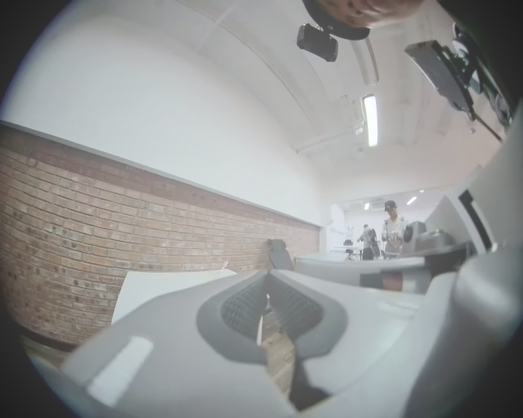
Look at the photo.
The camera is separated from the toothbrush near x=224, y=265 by 1.01 m.
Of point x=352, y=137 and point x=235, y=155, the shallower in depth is point x=235, y=155.
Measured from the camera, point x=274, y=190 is 1.54 m away.
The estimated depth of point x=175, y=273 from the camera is 0.73 m.
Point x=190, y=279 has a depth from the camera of 0.68 m.
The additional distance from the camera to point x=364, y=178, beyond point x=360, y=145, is 0.65 m.
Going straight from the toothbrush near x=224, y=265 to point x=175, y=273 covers 0.40 m.
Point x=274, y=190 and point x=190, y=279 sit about 1.27 m from each other.
